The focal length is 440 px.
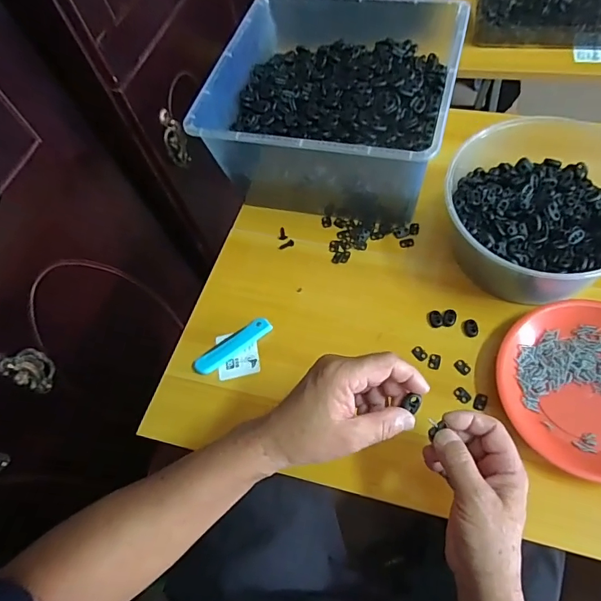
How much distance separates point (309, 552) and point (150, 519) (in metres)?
0.24

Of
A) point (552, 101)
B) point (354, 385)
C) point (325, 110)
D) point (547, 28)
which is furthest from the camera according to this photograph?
point (552, 101)

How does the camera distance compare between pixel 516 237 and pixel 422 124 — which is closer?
pixel 516 237

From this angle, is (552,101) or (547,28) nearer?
(547,28)

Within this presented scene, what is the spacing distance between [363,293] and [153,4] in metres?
0.43

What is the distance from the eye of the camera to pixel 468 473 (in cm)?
31.9

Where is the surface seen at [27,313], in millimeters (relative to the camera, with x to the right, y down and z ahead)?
(-302, 17, 529)

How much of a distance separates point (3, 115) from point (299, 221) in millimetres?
334

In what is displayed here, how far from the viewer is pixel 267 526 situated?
47.2 cm

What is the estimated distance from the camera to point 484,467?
347mm

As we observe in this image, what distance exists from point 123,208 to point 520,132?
522 millimetres

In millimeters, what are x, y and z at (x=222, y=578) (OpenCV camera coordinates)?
(-76, 276, 431)

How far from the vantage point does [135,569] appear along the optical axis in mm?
344

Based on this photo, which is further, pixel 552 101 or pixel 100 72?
pixel 552 101

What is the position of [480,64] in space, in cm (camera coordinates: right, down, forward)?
(32.2, -41.6, 77.7)

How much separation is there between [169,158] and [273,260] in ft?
0.69

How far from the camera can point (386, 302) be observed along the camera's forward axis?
1.757 ft

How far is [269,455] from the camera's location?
0.34 m

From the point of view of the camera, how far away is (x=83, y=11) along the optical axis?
1.593 ft

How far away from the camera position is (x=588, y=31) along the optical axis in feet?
2.33

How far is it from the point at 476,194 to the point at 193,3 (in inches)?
18.77

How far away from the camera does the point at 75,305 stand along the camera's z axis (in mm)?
587

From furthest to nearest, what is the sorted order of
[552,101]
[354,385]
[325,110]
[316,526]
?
[552,101], [325,110], [316,526], [354,385]
